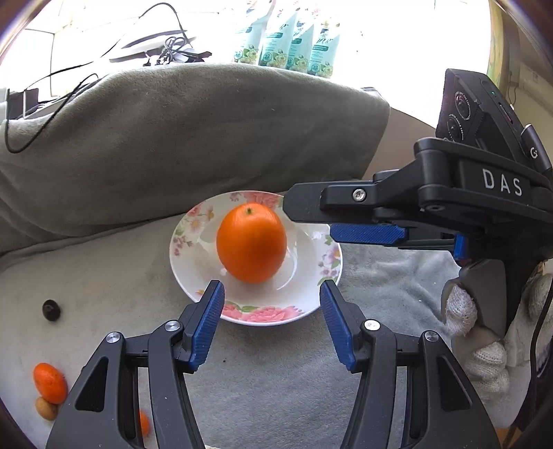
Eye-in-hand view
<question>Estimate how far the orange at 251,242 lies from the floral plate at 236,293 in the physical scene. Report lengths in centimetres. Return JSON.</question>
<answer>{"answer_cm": 6.2}</answer>
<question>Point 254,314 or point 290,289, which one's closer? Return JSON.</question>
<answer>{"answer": "point 254,314"}</answer>
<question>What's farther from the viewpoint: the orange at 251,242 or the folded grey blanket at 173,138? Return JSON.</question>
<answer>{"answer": "folded grey blanket"}</answer>
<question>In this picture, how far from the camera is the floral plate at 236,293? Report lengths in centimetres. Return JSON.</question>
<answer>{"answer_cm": 19.2}</answer>
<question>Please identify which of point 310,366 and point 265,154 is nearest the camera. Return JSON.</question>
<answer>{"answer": "point 310,366"}</answer>
